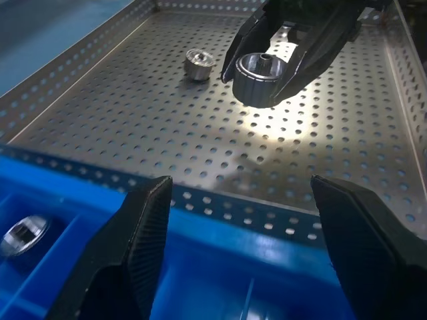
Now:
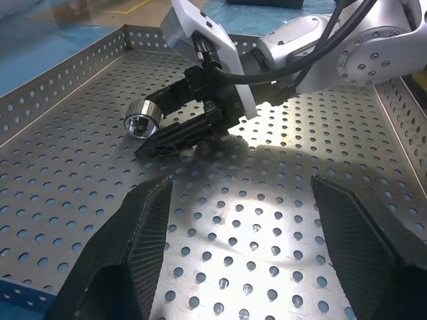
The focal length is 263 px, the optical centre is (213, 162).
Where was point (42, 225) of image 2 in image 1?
[103, 146]
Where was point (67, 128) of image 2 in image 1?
[112, 80]
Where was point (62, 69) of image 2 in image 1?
[103, 31]
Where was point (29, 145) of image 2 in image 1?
[85, 93]
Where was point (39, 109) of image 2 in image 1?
[88, 65]
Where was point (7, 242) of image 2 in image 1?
[81, 156]
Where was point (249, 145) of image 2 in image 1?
hidden
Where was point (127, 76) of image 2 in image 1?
[156, 35]
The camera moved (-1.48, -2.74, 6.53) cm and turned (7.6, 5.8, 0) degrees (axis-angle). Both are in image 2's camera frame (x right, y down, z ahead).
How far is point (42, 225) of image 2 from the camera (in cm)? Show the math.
Match in image 1: (103, 146)
Lens distortion: small
Corrected for the turn = (103, 146) rotated by (-7.6, -5.8, 0) degrees = (70, 181)
Shift in y = 181 - 225 = -44 px
Pixels from centre = 181 - 162 = 19 px
Depth = (focal length * move down - pixels from centre * move ahead) / shift = (263 * (-2.74) - 19 * 6.53) / (-44) = (-720.62 - 124.07) / (-44) = -844.69 / (-44) = 19.2 cm
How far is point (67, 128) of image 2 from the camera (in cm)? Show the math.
Match in image 1: (112, 80)
Lens distortion: small
Corrected for the turn = (112, 80) rotated by (-7.6, -5.8, 0) degrees = (84, 114)
Shift in x = 84 - 67 = 17 px
Pixels from centre = 84 - 213 = -129 px
Depth = (focal length * move right - pixels from centre * move ahead) / shift = (263 * (-1.48) - (-129) * 6.53) / 17 = (-389.24 - (-842.37)) / 17 = 453.13 / 17 = 26.7 cm
